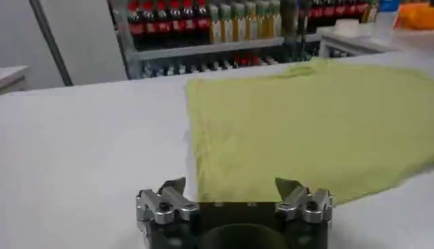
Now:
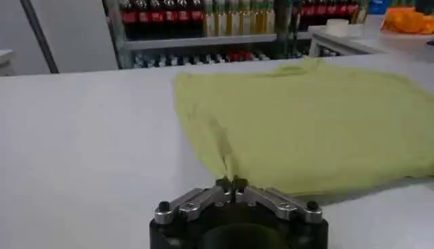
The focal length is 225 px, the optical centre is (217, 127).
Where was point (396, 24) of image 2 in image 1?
[409, 21]
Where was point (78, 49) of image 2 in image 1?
[90, 61]
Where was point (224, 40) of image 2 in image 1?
[231, 46]
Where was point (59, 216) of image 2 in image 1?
[57, 233]
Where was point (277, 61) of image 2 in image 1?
[285, 64]
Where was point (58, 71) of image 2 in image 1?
[72, 83]
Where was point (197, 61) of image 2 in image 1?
[205, 69]
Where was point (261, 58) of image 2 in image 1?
[269, 62]
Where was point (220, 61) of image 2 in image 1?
[227, 67]
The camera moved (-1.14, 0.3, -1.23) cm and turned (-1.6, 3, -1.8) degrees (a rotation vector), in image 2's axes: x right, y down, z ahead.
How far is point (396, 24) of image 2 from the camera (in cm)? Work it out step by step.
In image 1: (409, 21)
Lens distortion: small
Without the rotation = (409, 21) rotated by (1.6, -3, 1.8) degrees = (395, 24)
Parallax in x = 395 - 396 = -1 px, too small to triangulate
Depth by eye ≈ 102.9 cm
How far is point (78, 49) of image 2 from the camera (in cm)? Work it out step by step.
In image 1: (90, 61)
Lens distortion: small
Without the rotation = (90, 61) rotated by (1.6, -3, 1.8) degrees = (75, 48)
Parallax in x = 75 - 78 = -3 px, too small to triangulate
Depth by eye ≈ 169.3 cm
